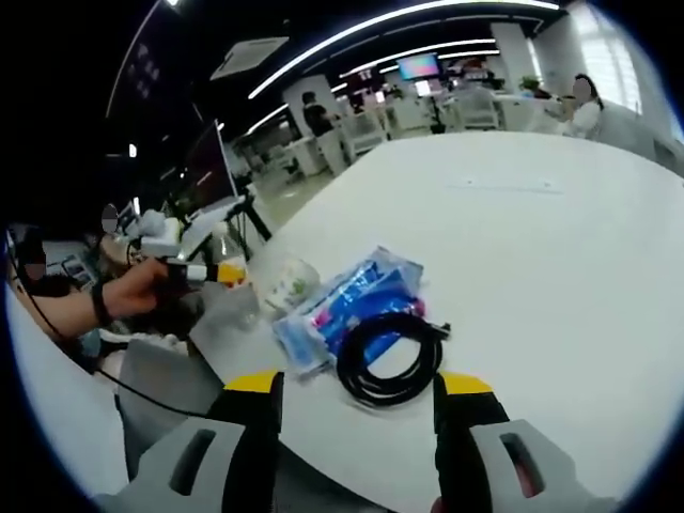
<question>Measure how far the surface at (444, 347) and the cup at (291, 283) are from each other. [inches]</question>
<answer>Roughly 9.2 in.</answer>
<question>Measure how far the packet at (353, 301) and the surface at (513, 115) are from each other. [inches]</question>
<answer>Roughly 125.9 in.</answer>
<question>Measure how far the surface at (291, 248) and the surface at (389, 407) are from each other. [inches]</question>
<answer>Roughly 17.0 in.</answer>
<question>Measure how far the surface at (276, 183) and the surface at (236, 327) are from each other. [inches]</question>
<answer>Roughly 188.5 in.</answer>
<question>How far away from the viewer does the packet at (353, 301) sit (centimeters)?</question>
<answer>Looks like 27.9 cm.</answer>
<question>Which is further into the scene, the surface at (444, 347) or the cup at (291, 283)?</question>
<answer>The more distant is the cup at (291, 283).</answer>
